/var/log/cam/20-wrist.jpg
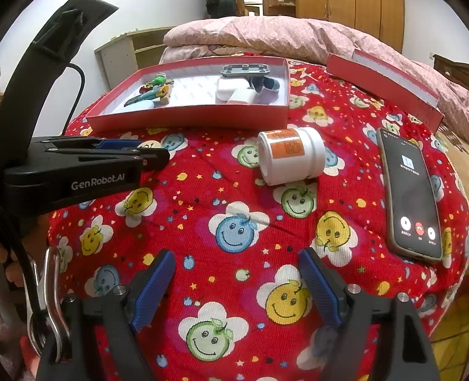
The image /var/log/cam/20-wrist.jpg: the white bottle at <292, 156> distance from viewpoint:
12.2 cm
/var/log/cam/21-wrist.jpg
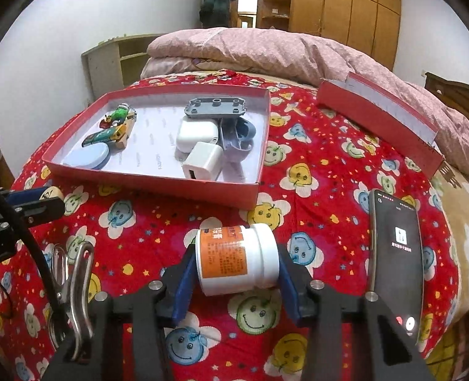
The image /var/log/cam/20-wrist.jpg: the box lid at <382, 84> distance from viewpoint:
24.3 cm
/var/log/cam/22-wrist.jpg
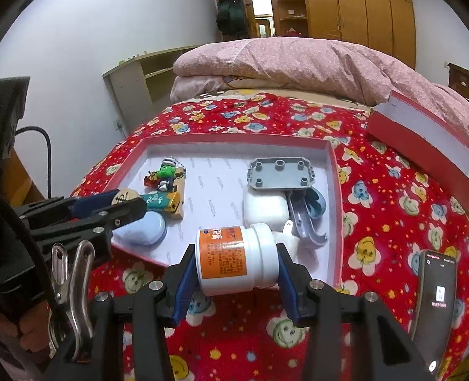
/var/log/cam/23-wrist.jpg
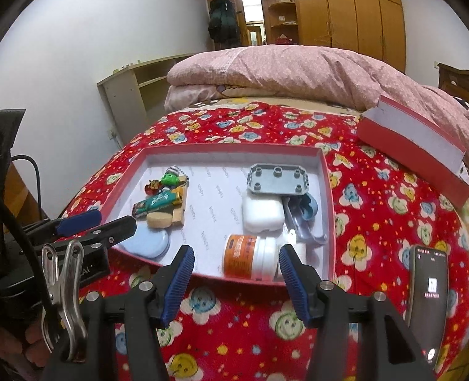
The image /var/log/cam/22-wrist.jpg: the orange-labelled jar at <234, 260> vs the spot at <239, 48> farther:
the spot at <239, 48>
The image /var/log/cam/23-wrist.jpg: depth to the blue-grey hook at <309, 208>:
19.1 cm
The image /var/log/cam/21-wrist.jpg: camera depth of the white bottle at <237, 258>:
9.2 cm
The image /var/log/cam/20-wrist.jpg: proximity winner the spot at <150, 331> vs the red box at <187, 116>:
the spot at <150, 331>
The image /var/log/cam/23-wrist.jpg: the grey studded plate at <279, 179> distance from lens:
21.4 cm
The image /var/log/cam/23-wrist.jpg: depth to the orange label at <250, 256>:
14.4 cm
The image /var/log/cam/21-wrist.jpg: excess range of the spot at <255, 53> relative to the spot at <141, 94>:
30.3 cm
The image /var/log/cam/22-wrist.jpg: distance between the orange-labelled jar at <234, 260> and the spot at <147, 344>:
5.8 cm
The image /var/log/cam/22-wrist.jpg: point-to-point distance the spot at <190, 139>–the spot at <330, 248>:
22.8 cm
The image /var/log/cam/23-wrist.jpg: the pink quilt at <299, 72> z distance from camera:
55.9 cm
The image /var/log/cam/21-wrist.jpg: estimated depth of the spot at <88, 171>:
13.9 cm
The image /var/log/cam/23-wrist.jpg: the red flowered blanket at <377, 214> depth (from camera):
18.7 cm
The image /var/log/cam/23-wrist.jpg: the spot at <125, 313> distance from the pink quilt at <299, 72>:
74.2 cm
